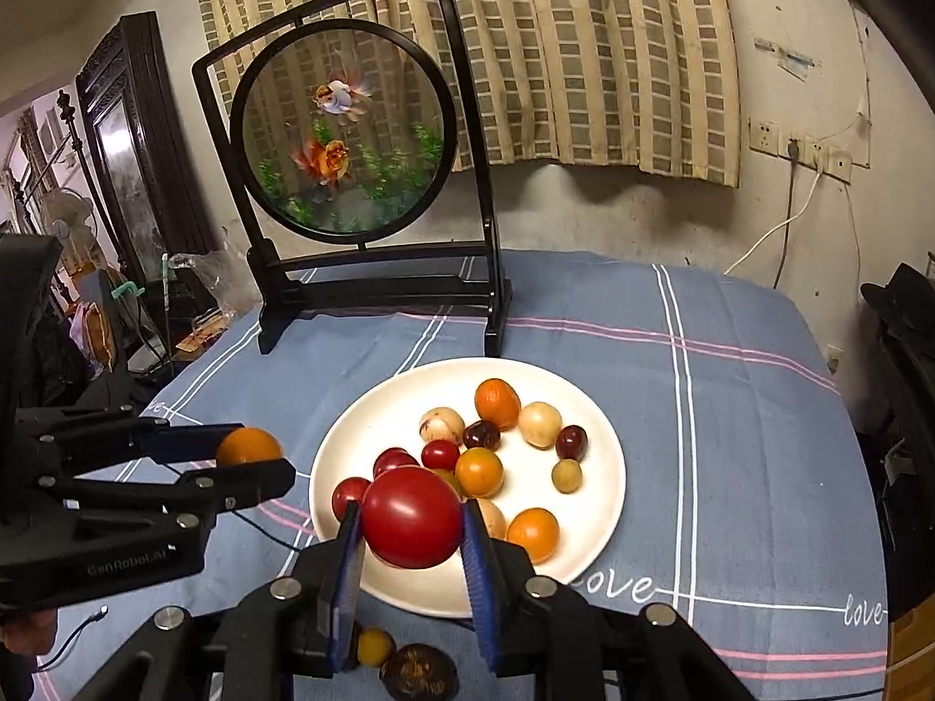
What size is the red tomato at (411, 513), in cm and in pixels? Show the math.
True size ≈ 2.9 cm
Endpoints: (411, 467), (411, 569)
Size in pixels = 569 - 467 = 102 px
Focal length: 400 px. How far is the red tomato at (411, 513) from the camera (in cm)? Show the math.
Depth = focal length · true size / size in pixels = 400 · 2.9 / 102 = 11.4 cm
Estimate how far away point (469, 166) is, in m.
0.797
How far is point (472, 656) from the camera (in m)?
0.228
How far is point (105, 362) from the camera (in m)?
1.553
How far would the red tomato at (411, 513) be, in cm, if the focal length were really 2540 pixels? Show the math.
Depth = focal length · true size / size in pixels = 2540 · 2.9 / 102 = 72.2 cm
